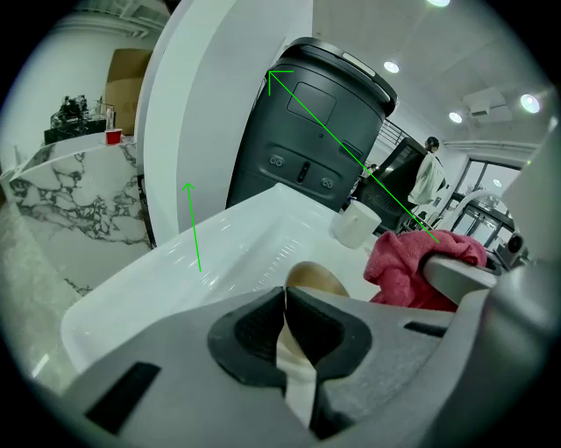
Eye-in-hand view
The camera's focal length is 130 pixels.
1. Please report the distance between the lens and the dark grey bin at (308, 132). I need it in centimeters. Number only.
43.2
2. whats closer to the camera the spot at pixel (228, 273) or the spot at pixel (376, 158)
spot at pixel (228, 273)
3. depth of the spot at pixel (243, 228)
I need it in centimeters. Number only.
20.5
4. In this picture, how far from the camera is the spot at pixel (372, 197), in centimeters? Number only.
77.8
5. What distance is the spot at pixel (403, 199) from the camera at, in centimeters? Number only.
71.7
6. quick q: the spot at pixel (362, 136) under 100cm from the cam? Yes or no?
Yes.
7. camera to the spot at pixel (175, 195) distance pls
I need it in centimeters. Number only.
29.3
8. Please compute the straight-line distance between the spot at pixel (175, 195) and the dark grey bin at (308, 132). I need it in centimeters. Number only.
48.5
